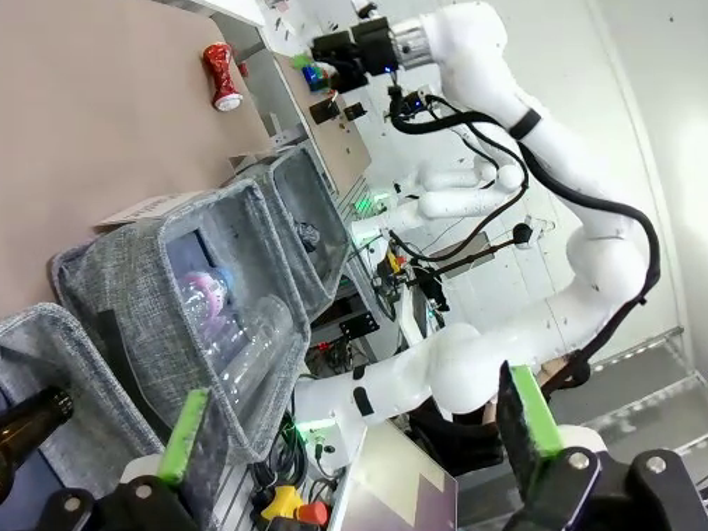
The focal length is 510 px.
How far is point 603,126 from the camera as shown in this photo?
322.6cm

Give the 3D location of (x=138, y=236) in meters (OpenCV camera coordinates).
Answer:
(-0.162, -0.022, 0.359)

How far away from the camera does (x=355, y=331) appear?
2252 mm

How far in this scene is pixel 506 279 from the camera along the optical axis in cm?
370.0

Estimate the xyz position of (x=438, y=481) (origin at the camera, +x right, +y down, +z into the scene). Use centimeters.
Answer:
(23.1, 58.7, 129.1)

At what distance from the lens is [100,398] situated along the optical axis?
11.96 inches

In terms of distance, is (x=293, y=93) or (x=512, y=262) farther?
(x=512, y=262)

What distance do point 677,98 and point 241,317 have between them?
293.0cm

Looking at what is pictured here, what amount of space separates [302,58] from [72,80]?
1.845m

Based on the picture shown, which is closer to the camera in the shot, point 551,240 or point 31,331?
point 31,331

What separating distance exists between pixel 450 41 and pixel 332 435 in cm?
73.1

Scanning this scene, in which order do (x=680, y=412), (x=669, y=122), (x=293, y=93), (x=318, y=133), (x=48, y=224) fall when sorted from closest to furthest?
(x=48, y=224) < (x=293, y=93) < (x=318, y=133) < (x=669, y=122) < (x=680, y=412)

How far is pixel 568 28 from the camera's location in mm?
3076

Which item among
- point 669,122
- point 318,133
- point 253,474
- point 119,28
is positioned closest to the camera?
point 119,28

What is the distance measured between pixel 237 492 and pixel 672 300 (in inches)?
157.72

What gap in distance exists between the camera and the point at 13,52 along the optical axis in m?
0.385

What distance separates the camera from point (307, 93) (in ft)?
6.798

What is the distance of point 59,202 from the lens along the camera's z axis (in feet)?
1.333

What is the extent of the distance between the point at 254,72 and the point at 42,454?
1715 mm

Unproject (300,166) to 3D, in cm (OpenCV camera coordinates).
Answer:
(-10.2, -19.1, 96.0)

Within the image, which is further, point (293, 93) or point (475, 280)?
point (475, 280)

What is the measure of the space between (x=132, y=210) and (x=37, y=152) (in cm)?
12.1

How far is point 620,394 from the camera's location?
3.690 meters
